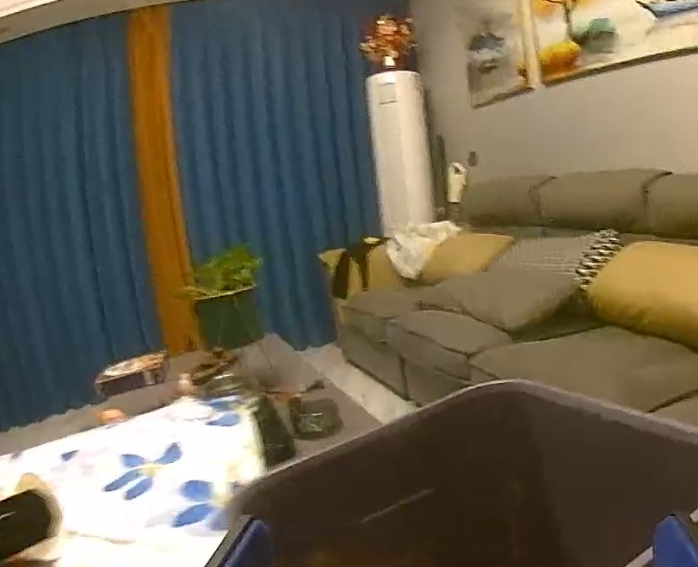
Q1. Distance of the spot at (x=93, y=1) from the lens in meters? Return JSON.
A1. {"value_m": 2.67}

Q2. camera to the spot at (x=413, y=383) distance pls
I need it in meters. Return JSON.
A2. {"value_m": 2.02}

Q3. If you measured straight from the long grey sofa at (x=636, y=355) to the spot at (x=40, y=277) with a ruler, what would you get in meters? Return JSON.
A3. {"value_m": 3.17}

